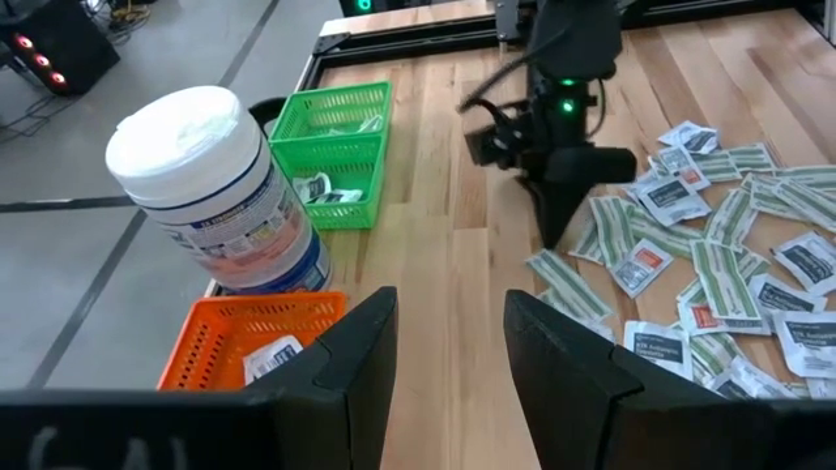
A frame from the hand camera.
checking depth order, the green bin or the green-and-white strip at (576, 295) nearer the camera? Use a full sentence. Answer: Looking at the green bin and the green-and-white strip at (576, 295), the camera sits closer to the green-and-white strip.
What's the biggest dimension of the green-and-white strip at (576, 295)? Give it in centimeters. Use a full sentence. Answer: A ruler laid along the green-and-white strip at (576, 295) would read about 8.8 centimeters.
